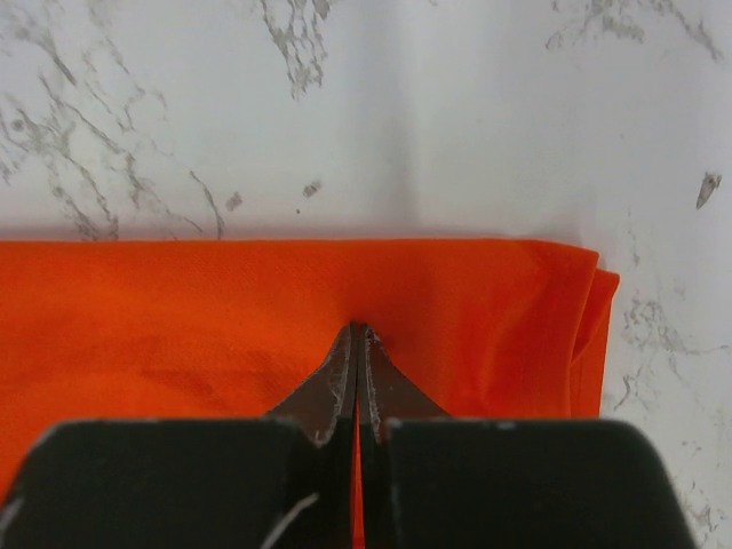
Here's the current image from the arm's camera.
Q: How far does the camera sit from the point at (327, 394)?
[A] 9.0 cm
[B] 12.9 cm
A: A
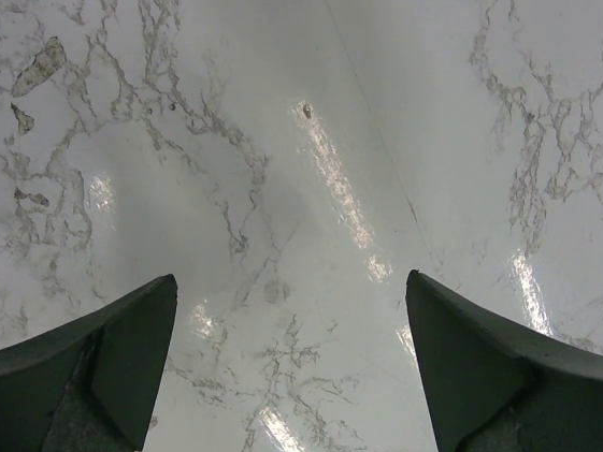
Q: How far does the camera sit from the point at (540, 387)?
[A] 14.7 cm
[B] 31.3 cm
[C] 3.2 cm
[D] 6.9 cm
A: D
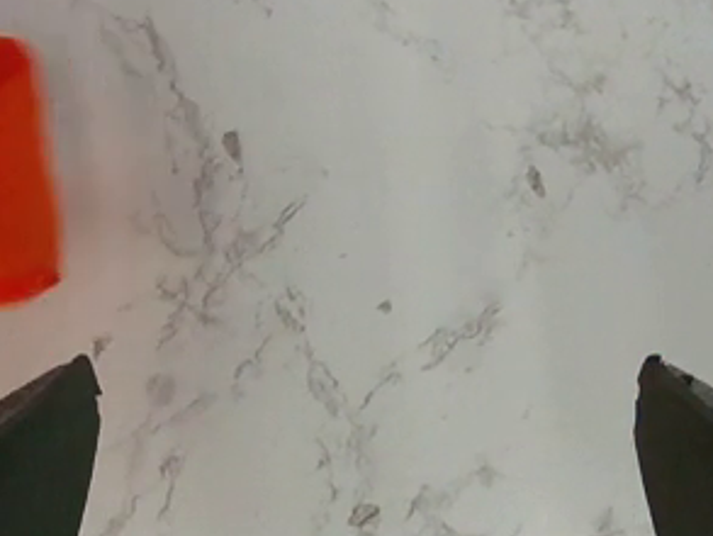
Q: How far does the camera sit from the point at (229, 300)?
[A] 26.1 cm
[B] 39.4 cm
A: B
